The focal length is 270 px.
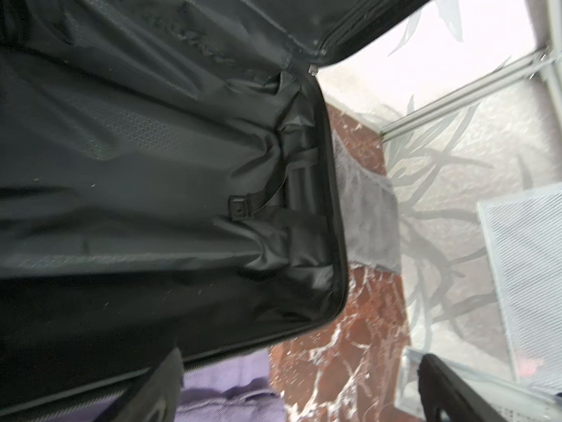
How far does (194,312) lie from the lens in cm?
29.7

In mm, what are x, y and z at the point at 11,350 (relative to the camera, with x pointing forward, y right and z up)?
(193, -180, -88)

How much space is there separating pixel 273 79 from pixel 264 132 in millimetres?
68

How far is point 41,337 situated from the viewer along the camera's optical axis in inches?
8.37

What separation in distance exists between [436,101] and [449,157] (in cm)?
14.0

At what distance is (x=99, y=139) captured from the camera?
27.4 centimetres

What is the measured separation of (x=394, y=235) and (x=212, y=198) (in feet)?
1.45

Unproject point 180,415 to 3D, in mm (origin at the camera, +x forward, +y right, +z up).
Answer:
(253, -91, -176)

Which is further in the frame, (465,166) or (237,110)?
(465,166)

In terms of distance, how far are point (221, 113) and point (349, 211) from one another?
0.28m

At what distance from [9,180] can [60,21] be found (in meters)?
0.15

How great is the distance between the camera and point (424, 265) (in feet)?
2.27

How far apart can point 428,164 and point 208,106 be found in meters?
0.60

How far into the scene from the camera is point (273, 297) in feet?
1.16

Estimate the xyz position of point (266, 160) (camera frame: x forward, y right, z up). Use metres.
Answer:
(0.384, -0.019, 0.067)

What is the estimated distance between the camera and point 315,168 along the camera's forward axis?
15.01 inches

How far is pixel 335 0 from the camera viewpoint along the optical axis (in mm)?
307

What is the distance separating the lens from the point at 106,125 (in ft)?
0.91

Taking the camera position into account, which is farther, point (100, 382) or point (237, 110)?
point (237, 110)

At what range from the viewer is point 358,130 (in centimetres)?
66.3

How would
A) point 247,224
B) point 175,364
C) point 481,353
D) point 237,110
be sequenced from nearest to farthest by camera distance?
point 175,364 < point 247,224 < point 237,110 < point 481,353

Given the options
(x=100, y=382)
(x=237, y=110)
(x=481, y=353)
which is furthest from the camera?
(x=481, y=353)
